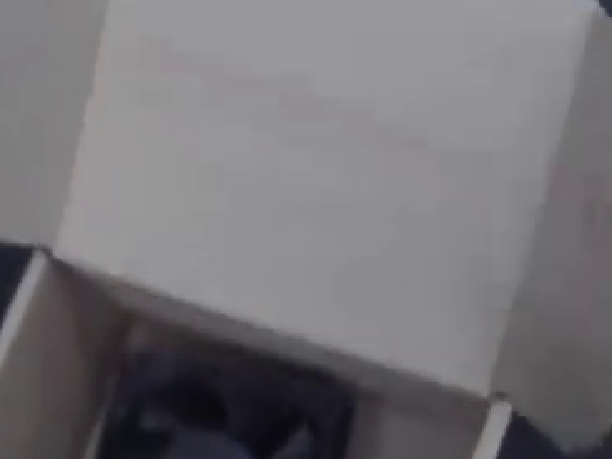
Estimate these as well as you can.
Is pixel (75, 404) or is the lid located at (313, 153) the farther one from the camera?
pixel (75, 404)

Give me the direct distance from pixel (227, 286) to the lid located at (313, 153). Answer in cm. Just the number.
5.2

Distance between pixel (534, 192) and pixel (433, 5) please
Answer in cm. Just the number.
6.3

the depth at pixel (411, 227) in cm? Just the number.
27.6

